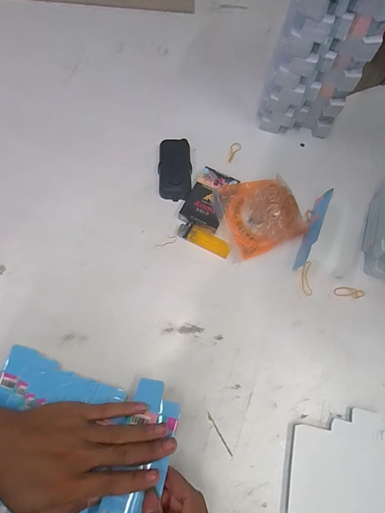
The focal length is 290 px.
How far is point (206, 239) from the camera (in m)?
0.421
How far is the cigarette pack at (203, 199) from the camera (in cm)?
45.0
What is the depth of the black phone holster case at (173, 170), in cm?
46.2
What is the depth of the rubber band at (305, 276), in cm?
42.2
